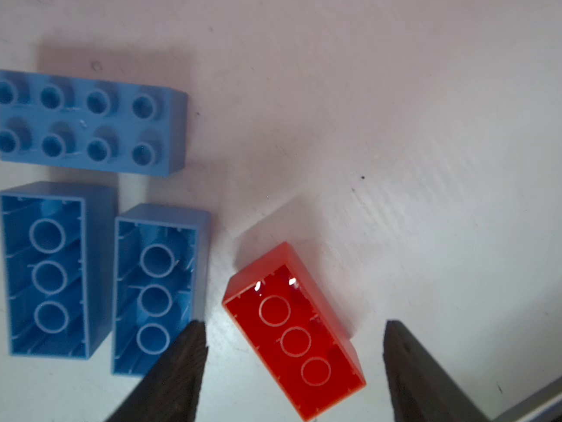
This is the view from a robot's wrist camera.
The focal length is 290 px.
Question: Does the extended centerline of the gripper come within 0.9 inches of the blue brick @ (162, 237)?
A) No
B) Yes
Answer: A) No

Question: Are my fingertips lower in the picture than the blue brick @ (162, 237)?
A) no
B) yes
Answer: B) yes

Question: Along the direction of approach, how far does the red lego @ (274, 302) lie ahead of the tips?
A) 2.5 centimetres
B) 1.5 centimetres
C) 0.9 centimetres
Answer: A) 2.5 centimetres

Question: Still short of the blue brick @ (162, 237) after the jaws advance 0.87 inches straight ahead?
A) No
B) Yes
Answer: B) Yes

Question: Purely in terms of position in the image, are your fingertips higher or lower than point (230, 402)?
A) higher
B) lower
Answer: A) higher

